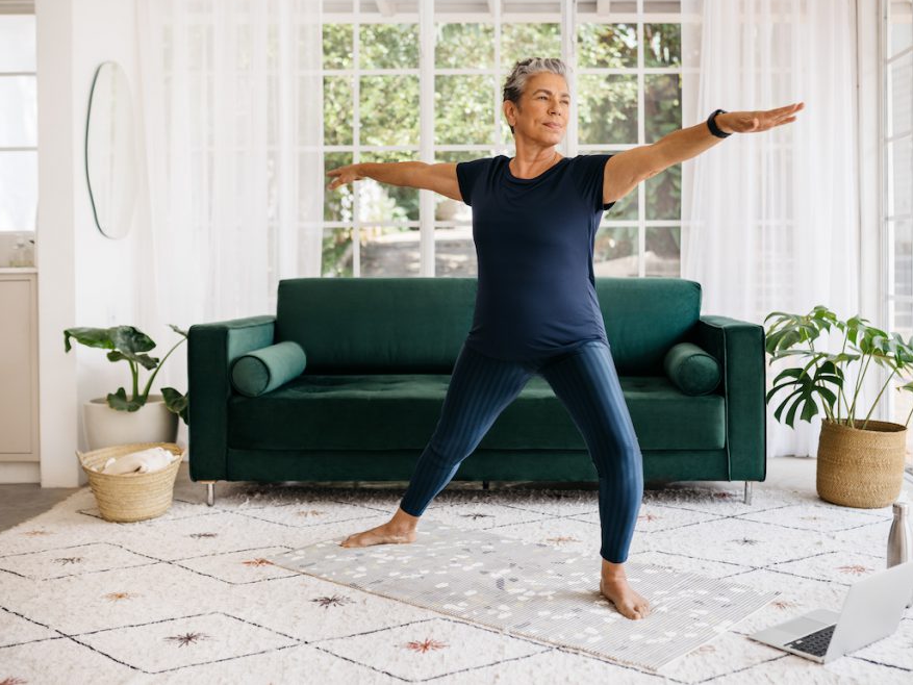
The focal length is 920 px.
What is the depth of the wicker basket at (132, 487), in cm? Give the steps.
Edges: (76, 456), (183, 456)
Physical size ≈ 37.9 cm
Size in pixels = 183 - 76 = 107 px
Depth = focal length × physical size / size in pixels = 920 × 37.9 / 107 = 325.9 cm
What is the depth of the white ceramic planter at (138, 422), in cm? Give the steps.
Edges: (83, 425), (178, 417)
Physical size ≈ 39.0 cm
Size in pixels = √((178 - 83)² + (425 - 417)²) = 95 px
Depth = focal length × physical size / size in pixels = 920 × 39.0 / 95 = 377.7 cm
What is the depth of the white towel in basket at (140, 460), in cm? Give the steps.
Edges: (102, 473), (175, 453)
Physical size ≈ 27.3 cm
Size in pixels = √((175 - 102)² + (473 - 453)²) = 76 px
Depth = focal length × physical size / size in pixels = 920 × 27.3 / 76 = 330.5 cm
